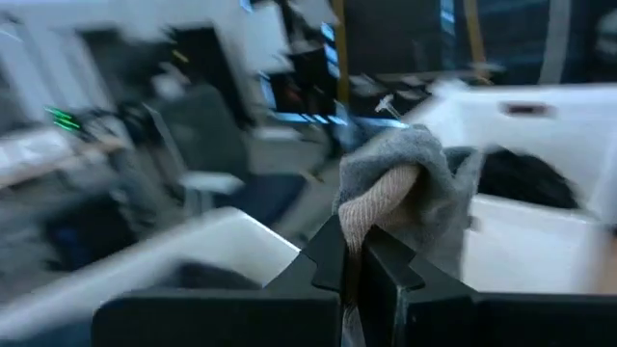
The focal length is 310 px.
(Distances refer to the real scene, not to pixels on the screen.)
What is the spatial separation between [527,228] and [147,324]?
37.3 cm

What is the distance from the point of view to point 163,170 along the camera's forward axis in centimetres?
303.4

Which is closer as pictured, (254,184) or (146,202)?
(254,184)

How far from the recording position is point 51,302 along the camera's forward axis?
0.931 feet

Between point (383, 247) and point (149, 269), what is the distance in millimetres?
335

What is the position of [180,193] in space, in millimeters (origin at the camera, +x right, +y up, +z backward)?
(-1306, -163, -3121)

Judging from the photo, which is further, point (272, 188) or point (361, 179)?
point (272, 188)

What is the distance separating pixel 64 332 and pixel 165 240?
0.375 feet

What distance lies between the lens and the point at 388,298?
0.208 ft

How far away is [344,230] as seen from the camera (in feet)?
0.293

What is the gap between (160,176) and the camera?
3.032m

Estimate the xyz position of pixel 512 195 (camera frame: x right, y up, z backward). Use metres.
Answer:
(0.296, -0.027, -0.455)

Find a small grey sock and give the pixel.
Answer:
(405, 188)

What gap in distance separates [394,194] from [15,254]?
139.25 inches

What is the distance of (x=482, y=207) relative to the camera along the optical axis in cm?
34.1

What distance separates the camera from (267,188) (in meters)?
1.755

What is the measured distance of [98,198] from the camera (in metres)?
2.454

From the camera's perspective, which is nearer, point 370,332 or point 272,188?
point 370,332
